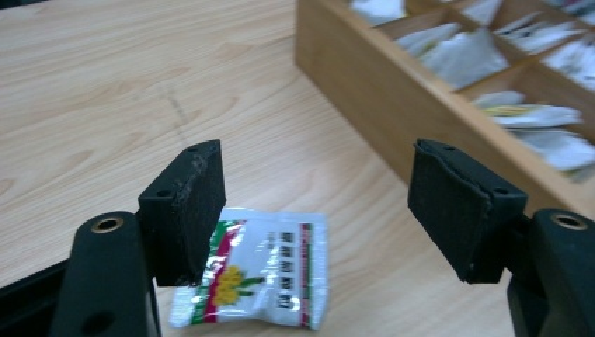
Say how far the tea sachet at 260,270 is from point 157,249. 10.1 centimetres.
the tea sachet at 260,270 further than 40 centimetres from cam No.
The wooden table at 104,84 vs point 218,319, which is nearer the lens? Point 218,319.
